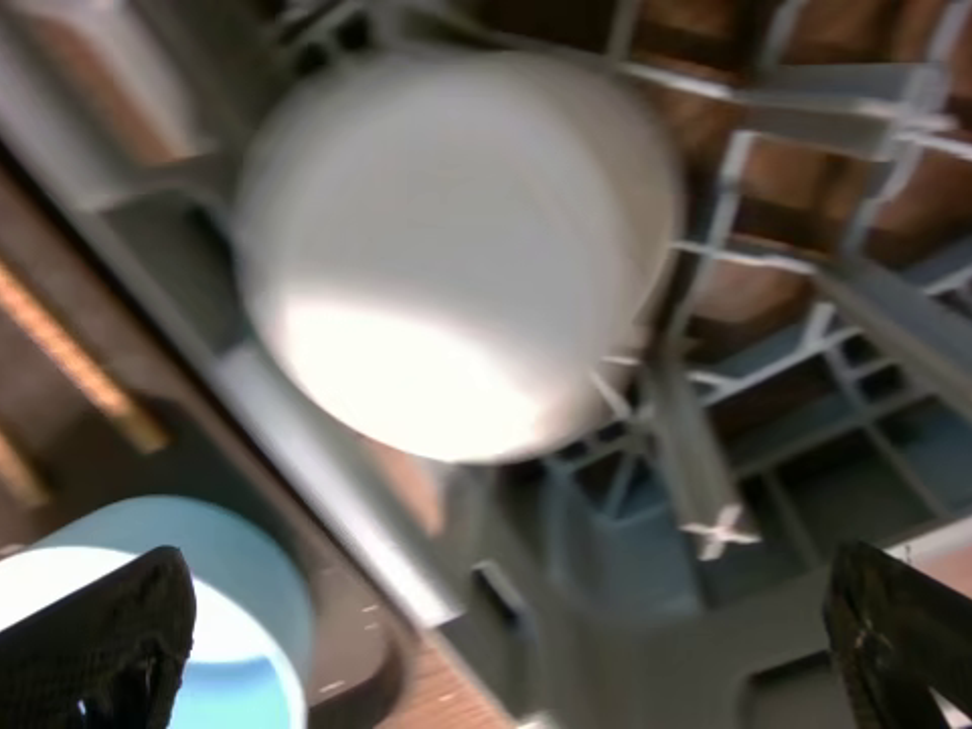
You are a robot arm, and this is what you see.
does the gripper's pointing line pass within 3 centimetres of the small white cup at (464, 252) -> No.
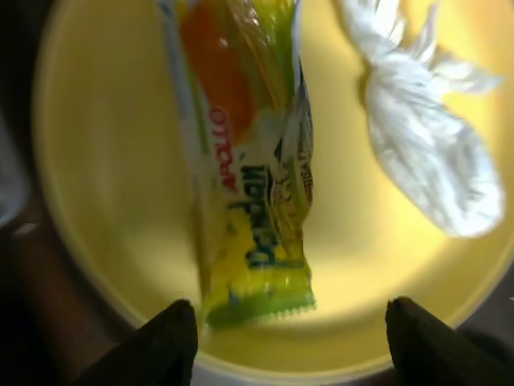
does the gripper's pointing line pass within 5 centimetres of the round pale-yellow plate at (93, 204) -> No.
